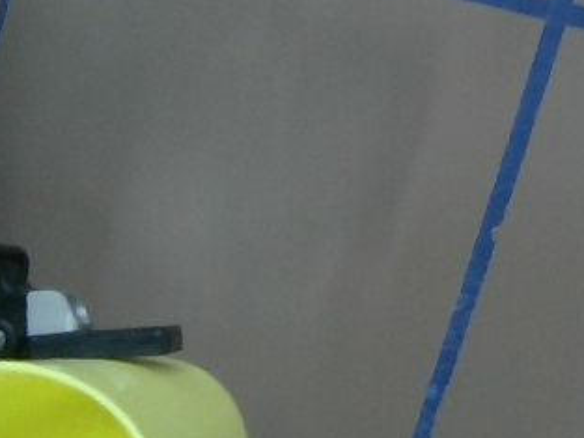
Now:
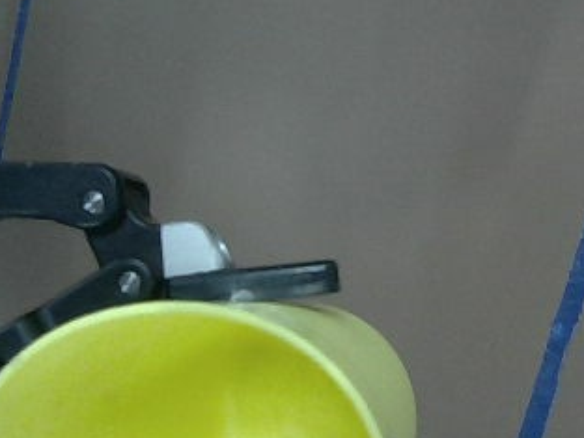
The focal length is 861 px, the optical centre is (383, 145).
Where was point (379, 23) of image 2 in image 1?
[295, 112]
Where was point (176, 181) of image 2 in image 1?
[112, 237]
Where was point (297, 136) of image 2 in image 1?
[221, 207]
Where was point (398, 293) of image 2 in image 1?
[301, 351]
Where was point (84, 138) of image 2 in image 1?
[35, 195]
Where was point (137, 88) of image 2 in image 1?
[84, 153]
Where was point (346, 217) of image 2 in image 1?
[259, 281]
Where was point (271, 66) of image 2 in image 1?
[202, 142]
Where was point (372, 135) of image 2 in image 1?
[285, 209]
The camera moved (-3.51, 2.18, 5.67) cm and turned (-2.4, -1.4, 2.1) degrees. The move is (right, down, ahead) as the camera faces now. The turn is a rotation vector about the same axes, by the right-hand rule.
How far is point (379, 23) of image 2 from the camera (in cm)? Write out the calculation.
Same point in image 1: (295, 112)
Lens distortion: small
Without the rotation = (295, 112) rotated by (2.4, 1.4, -2.1) degrees = (314, 79)
Parallax in x = 314 - 379 = -65 px
Pixels from centre = 314 - 383 = -69 px
Depth = (focal length · move right - pixels from centre · move ahead) / parallax = (861 · (-3.51) - (-69) · 5.67) / (-65) = (-3022.11 - (-391.23)) / (-65) = -2630.88 / (-65) = 40.5 cm
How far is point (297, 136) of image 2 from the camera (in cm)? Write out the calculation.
Same point in image 1: (221, 207)
Lens distortion: small
Without the rotation = (221, 207) rotated by (2.4, 1.4, -2.1) degrees = (245, 176)
Parallax in x = 245 - 297 = -52 px
Pixels from centre = 245 - 383 = -138 px
Depth = (focal length · move right - pixels from centre · move ahead) / parallax = (861 · (-3.51) - (-138) · 5.67) / (-52) = (-3022.11 - (-782.46)) / (-52) = -2239.65 / (-52) = 43.1 cm
